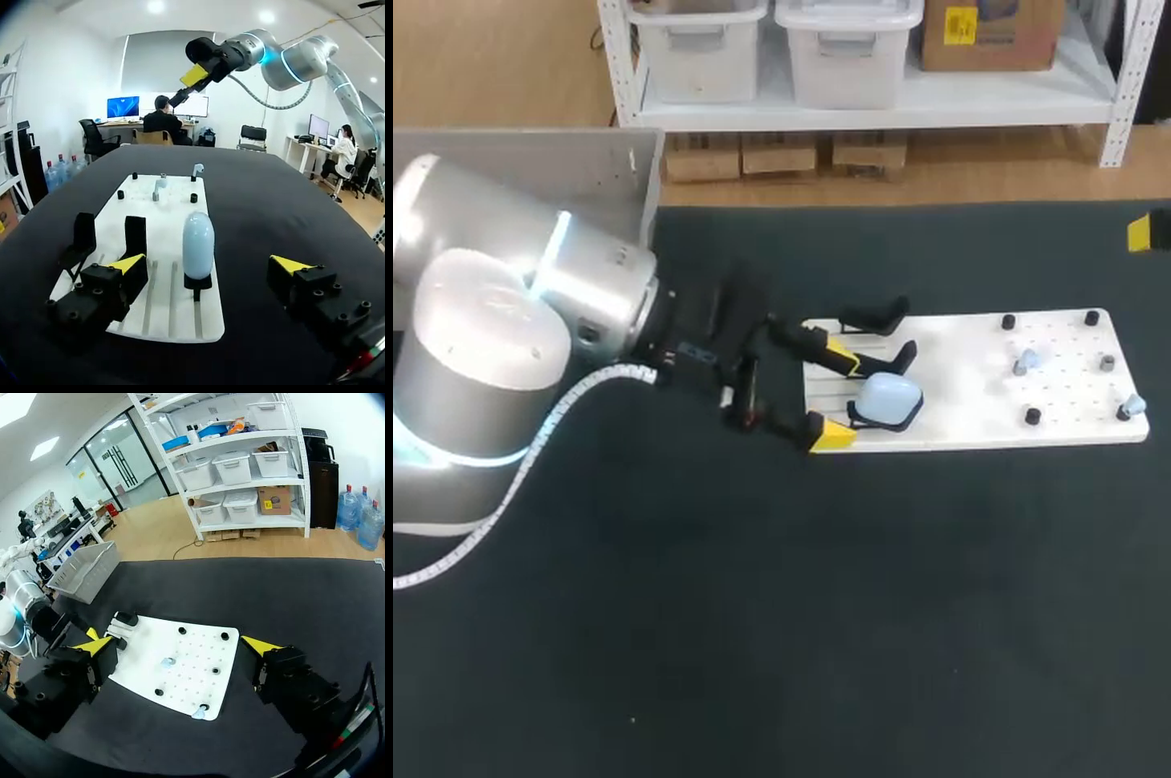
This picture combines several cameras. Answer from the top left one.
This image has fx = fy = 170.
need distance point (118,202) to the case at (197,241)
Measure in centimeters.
Around 18.7 centimeters.
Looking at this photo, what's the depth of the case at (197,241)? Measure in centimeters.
Around 11.0 centimeters.
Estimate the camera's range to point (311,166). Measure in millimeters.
Around 2618 millimeters.
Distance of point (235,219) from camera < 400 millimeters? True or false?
True.
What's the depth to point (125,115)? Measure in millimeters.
Around 2507 millimeters.
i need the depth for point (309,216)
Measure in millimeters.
Around 250 millimeters.
